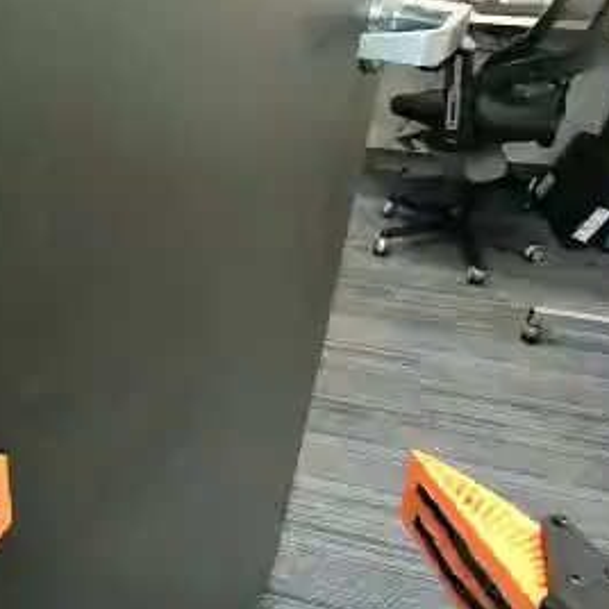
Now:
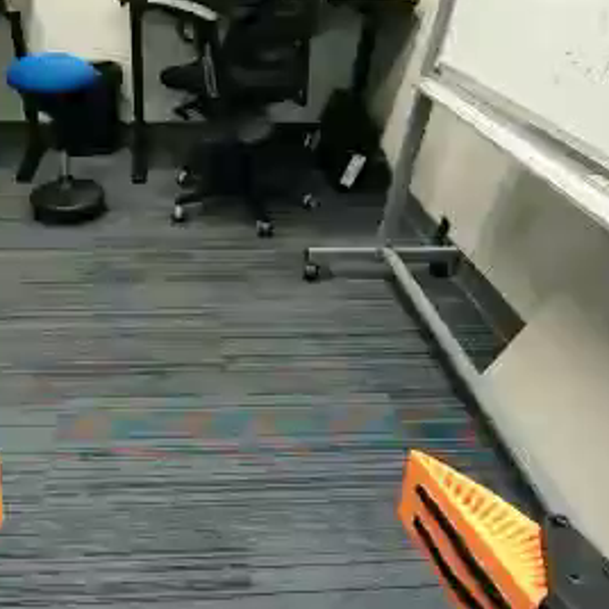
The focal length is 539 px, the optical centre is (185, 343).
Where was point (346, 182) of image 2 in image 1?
[581, 237]
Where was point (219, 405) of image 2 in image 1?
hidden
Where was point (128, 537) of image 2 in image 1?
[309, 584]
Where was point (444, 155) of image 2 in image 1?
out of view
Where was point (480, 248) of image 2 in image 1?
out of view
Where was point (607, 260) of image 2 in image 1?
out of view
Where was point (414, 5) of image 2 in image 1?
out of view
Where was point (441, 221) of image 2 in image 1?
out of view
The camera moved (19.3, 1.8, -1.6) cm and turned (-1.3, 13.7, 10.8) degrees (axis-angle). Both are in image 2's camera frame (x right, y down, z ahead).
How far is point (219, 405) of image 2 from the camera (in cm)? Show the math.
In image 1: hidden, so can't triangulate
Depth ≈ 145.1 cm
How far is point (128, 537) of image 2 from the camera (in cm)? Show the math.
In image 1: (309, 584)
Lens distortion: small
Corrected for the turn = (309, 584) rotated by (1.3, -13.7, -10.8) degrees = (218, 547)
Disparity in x = 218 − 128 = 90 px
Pixels from centre = 218 − 185 = 33 px
Depth = (focal length × move right − pixels from centre × move ahead) / disparity = (539 × 19.3 − 33 × (-1.6)) / 90 = (10402.7 − (-52.8)) / 90 = 10455.5 / 90 = 116.2 cm
